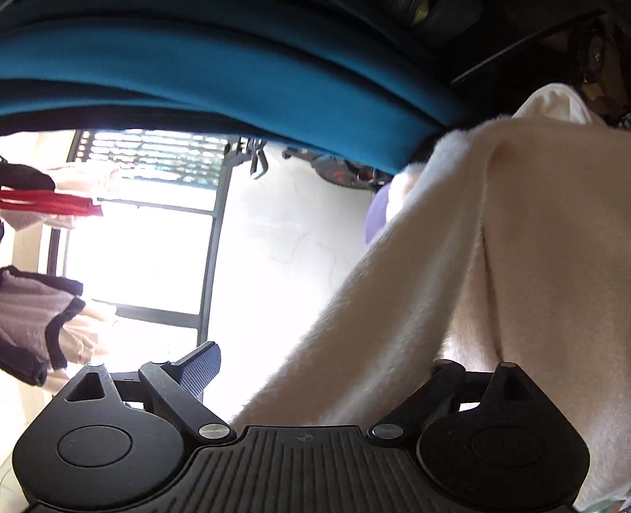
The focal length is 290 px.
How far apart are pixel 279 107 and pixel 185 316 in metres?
1.79

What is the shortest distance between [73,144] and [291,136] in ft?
6.89

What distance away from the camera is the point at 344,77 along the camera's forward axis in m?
0.35

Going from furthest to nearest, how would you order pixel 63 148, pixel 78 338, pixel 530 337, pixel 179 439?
pixel 63 148 > pixel 78 338 > pixel 530 337 > pixel 179 439

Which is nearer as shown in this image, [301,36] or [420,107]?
[301,36]

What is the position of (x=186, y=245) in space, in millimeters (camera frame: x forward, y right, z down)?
(1870, -773, -200)

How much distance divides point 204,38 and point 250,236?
1589 mm

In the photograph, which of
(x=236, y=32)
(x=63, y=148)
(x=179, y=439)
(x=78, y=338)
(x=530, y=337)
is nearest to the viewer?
(x=179, y=439)

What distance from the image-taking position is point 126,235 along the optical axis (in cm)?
175.4

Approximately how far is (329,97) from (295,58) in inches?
3.25

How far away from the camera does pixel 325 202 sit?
188.5 cm

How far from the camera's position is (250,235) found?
1.84m

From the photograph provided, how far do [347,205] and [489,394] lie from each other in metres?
1.94

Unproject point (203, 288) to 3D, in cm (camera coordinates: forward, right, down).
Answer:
(186.9, -64.3, 8.7)

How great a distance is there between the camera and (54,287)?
88.8 centimetres

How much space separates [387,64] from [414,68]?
0.05 m

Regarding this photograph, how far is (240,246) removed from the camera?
183.7 cm

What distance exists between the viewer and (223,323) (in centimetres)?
186.7

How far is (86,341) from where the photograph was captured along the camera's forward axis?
108.0 cm

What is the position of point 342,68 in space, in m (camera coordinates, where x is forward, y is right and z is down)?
(0.337, 0.058, -0.291)

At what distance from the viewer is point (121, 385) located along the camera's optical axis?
0.252 feet

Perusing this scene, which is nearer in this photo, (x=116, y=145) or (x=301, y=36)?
(x=301, y=36)

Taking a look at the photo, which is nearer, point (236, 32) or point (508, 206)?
point (508, 206)
